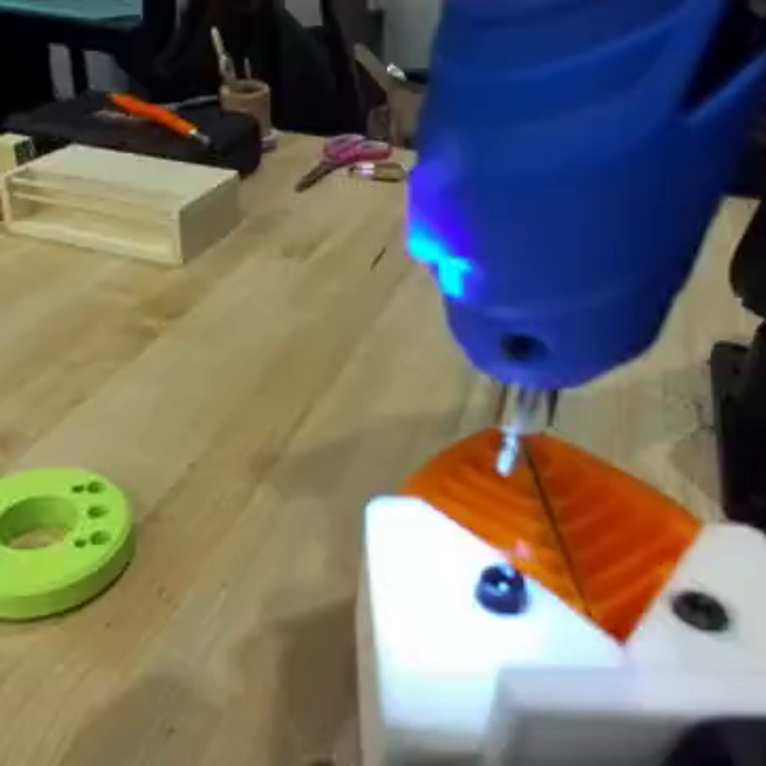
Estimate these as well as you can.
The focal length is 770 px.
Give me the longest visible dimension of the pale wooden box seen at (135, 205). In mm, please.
~213 mm

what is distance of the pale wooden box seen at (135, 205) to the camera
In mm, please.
~665 mm

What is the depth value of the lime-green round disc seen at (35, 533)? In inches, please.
~15.2 in

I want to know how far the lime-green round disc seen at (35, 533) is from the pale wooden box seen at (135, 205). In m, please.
~0.362 m

